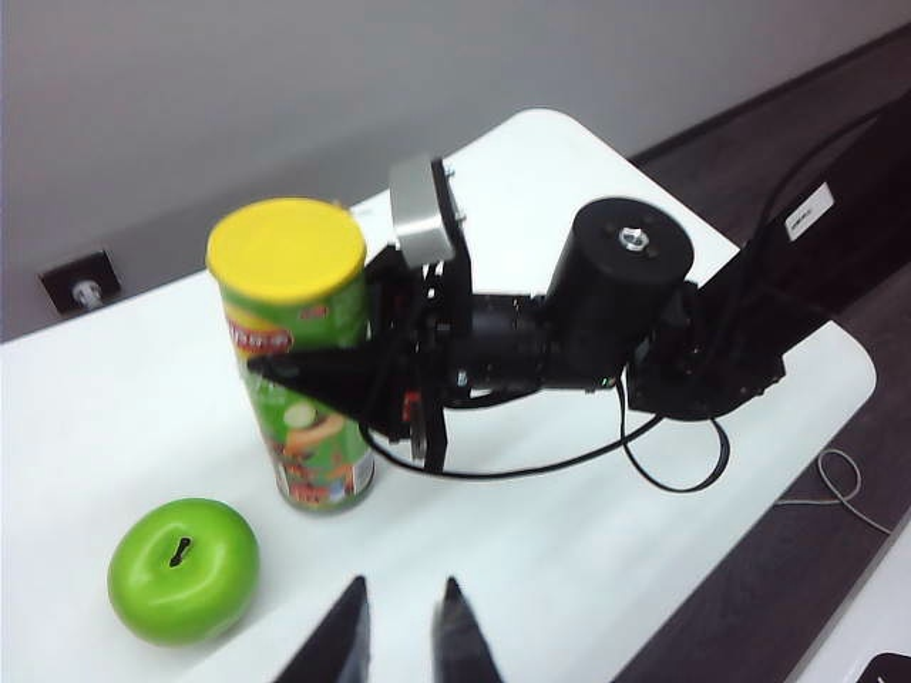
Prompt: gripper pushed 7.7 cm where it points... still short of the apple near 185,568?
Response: Yes

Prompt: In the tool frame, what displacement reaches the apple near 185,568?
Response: 5.8 in left, 8.0 in down and 7.4 in forward

